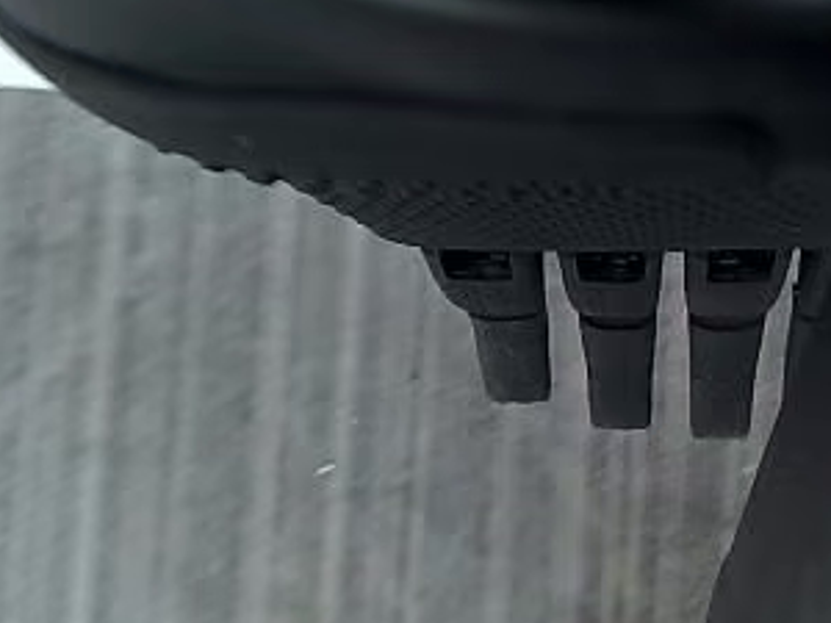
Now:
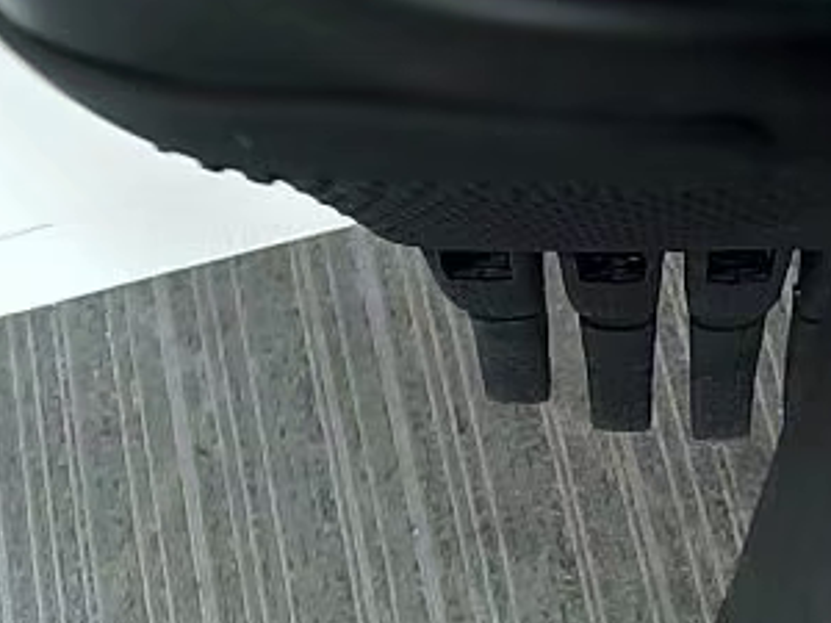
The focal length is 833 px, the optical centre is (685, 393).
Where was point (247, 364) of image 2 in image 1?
[201, 227]
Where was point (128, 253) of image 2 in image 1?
hidden
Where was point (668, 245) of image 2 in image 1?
on the gripper
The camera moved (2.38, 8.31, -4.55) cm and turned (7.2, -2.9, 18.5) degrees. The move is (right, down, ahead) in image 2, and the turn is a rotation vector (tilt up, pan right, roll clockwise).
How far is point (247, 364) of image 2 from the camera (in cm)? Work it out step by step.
In image 1: (201, 227)
Lens distortion: small
Corrected for the turn = (201, 227) rotated by (-7.2, 2.9, -18.5) degrees = (248, 484)
Disparity in y = 484 - 364 = 120 px
Pixels from centre = 484 - 393 = 91 px
Depth = (focal length · move down - pixels from centre · move ahead) / disparity = (833 · 8.31 - 91 · (-4.55)) / 120 = (6922.23 - (-414.05)) / 120 = 7336.28 / 120 = 61.1 cm
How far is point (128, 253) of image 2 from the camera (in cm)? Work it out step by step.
In image 1: hidden, so can't triangulate
Depth by eye ≈ 59.5 cm
